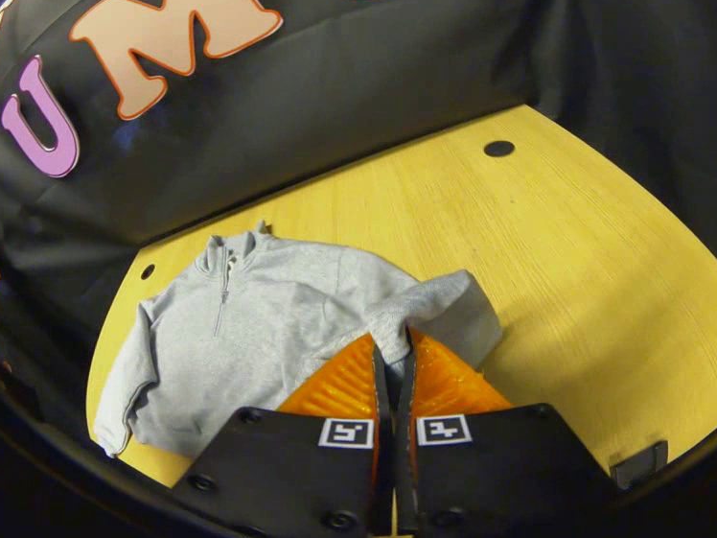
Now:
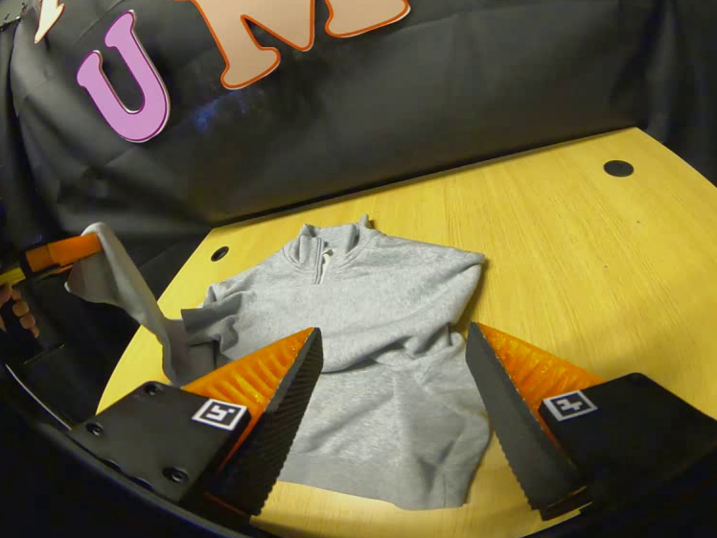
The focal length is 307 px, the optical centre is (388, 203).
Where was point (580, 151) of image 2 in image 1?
[463, 134]
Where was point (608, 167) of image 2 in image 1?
[488, 148]
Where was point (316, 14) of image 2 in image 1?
[195, 39]
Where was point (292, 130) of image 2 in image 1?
[189, 149]
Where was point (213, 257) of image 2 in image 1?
[142, 275]
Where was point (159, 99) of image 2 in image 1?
[69, 136]
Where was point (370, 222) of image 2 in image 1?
[267, 227]
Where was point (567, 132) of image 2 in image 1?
[450, 119]
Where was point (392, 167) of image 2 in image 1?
[283, 172]
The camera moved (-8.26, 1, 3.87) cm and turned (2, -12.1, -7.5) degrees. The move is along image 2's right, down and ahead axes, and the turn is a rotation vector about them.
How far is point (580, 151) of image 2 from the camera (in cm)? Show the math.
Same point in image 1: (463, 134)
Lens distortion: too large to triangulate
Depth by eye: about 48.3 cm
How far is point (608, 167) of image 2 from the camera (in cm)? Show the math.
Same point in image 1: (488, 148)
Lens distortion: too large to triangulate
Depth by eye: about 41.5 cm
